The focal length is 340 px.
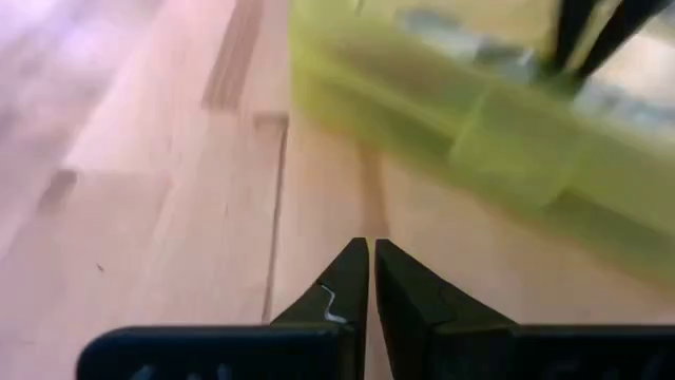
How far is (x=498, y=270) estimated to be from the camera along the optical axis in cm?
12.7

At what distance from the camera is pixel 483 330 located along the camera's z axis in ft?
0.134

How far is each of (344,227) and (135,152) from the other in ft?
0.288

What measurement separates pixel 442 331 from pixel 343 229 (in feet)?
0.247

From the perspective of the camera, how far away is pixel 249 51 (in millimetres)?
186

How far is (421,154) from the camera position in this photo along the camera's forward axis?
148 millimetres

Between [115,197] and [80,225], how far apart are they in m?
0.014

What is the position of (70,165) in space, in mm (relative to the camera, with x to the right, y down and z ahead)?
(-103, -11, 128)

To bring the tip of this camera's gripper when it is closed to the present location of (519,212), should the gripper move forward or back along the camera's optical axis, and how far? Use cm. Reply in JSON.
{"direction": "forward", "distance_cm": 3.4}

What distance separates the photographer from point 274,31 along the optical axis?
201mm

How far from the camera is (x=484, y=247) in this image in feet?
0.433

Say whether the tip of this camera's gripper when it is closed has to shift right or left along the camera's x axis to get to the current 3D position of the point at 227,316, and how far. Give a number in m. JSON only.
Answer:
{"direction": "left", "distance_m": 0.046}

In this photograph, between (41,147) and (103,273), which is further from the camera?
(41,147)

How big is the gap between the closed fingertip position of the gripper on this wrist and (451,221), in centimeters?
4.4

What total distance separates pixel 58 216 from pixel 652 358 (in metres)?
0.154

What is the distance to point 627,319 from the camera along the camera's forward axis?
12.5 cm

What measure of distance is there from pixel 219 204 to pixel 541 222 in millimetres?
131

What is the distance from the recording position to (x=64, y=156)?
130 mm

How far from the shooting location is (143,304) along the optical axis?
0.353 ft

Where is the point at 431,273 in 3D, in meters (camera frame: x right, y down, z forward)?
(0.021, 0.018, 0.079)

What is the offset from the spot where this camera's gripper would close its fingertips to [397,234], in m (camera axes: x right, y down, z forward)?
(0.011, -0.003, 0.020)

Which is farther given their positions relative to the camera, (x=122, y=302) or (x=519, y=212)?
(x=519, y=212)

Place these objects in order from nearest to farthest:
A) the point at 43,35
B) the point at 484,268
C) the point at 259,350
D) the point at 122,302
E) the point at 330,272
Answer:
the point at 259,350
the point at 330,272
the point at 122,302
the point at 484,268
the point at 43,35

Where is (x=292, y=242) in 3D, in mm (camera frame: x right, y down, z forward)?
(-17, 17, 123)

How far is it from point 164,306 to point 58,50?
14.2 centimetres

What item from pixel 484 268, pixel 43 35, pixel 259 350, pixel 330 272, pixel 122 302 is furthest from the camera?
pixel 43 35

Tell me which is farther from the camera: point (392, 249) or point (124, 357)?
point (392, 249)
